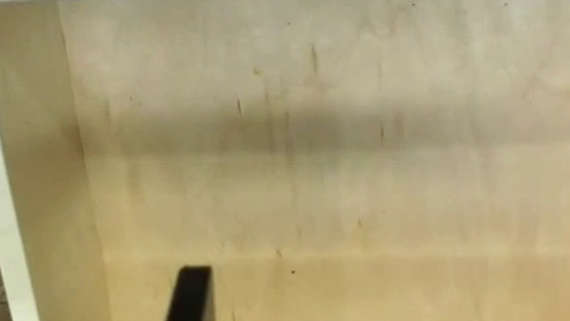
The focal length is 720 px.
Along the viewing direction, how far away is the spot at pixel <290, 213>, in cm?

39 centimetres

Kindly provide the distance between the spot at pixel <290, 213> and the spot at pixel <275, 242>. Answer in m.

0.02 metres

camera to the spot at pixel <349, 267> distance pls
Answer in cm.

40 centimetres

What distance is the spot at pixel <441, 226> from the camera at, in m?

0.39 metres

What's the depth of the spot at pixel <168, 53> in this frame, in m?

0.36 metres

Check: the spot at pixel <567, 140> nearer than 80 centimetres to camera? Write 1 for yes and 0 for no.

1

